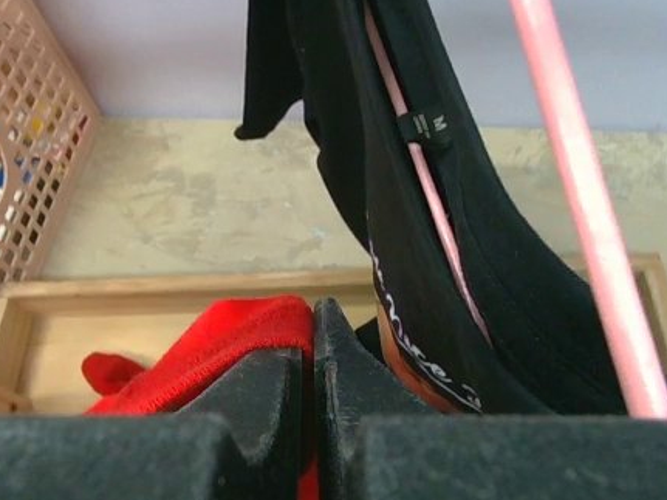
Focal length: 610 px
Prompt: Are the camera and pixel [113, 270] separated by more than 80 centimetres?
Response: no

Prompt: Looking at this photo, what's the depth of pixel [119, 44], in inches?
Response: 23.7 inches

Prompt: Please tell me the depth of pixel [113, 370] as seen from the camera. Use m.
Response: 0.518 metres

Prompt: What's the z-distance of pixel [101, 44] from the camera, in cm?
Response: 60.6 centimetres

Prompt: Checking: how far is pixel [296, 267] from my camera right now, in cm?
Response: 57.7 centimetres

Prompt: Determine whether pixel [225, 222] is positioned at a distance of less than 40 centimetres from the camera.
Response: no

